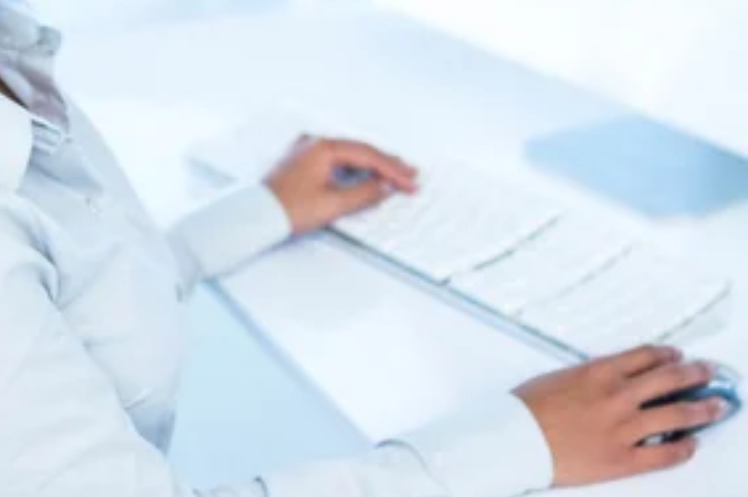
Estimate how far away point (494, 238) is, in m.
1.639
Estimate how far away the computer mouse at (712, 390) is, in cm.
144.8
